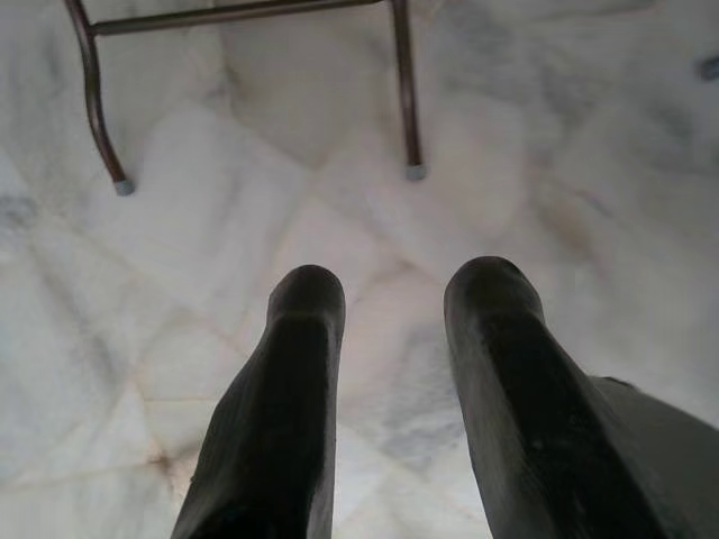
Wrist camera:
Estimate depth: pixel <547, 74>. Tell me briefly.
The camera is separated from pixel <547, 74> by 0.648 m.
depth of pixel <84, 254>
Tell me briefly.
From the viewpoint of this photo, pixel <84, 254> is 0.732 m away.
what is distance of pixel <233, 240> to the camera
Tell me briefly.
Along the camera's viewing axis, pixel <233, 240> is 0.685 m out.
